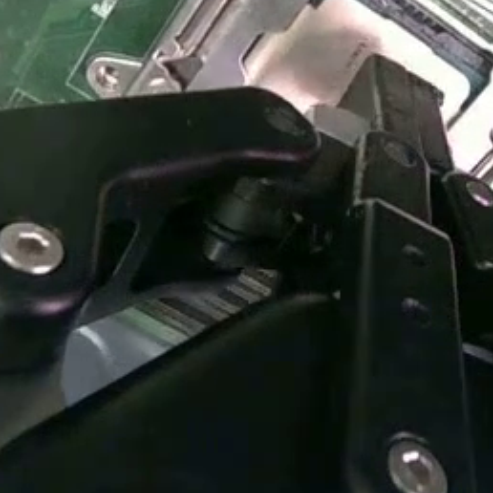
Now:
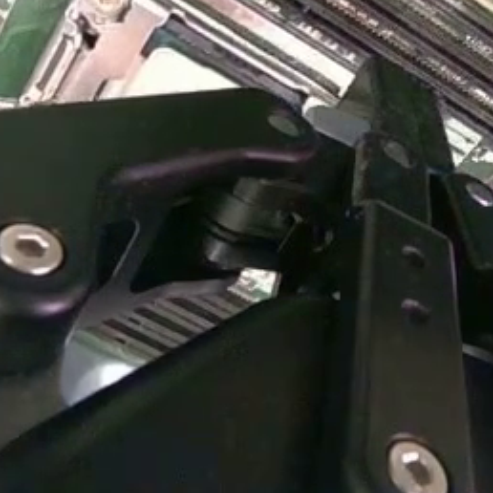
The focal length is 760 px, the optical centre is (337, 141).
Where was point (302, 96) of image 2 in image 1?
[487, 58]
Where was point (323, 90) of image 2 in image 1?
out of view
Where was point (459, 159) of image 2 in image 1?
out of view
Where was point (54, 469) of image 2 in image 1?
on the gripper
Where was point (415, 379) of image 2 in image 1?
on the gripper
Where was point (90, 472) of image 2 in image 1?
on the gripper
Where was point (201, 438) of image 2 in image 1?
on the gripper
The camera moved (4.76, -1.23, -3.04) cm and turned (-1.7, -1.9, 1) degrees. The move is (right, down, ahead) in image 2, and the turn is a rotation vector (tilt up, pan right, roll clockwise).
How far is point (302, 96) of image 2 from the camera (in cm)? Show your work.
In image 1: (487, 58)
Lens distortion: small
Corrected for the turn = (487, 58) rotated by (1.7, 1.9, -1) degrees = (512, 32)
Disparity in x = 512 - 302 = 210 px
Pixels from centre = 512 - 337 = 175 px
Depth = (focal length * move right - pixels from centre * move ahead) / disparity = (760 * 4.76 - 175 * (-3.04)) / 210 = (3617.6 - (-532)) / 210 = 4149.6 / 210 = 19.8 cm
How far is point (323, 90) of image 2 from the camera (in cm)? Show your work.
In image 1: out of view, so can't triangulate
Estimated depth ~ 19.7 cm
